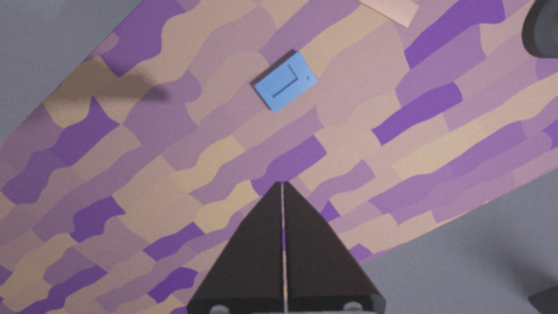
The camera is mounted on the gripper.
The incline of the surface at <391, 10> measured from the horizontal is 0 deg.
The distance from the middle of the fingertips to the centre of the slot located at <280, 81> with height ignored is 47 mm.
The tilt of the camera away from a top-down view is 22 deg.
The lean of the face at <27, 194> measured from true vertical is 90 deg.
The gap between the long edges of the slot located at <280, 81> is 24 mm.
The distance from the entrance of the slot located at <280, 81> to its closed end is 6 mm.
